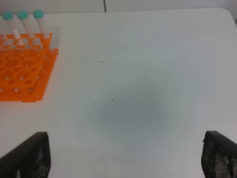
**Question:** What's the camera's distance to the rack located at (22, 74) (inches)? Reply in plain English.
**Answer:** The rack located at (22, 74) has a depth from the camera of 18.6 inches.

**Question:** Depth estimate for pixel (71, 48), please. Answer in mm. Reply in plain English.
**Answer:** Pixel (71, 48) lies at roughly 585 millimetres from the camera.

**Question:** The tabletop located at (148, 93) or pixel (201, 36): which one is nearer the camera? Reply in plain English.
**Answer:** When the tabletop located at (148, 93) and pixel (201, 36) are compared by distance to the camera, the closer is the tabletop located at (148, 93).

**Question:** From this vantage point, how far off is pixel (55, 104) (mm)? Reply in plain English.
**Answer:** The z-distance from the camera to pixel (55, 104) is 472 millimetres.

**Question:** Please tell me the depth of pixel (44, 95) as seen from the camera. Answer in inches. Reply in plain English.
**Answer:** The camera is separated from pixel (44, 95) by 19.2 inches.

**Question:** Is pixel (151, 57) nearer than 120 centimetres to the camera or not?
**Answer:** Yes.

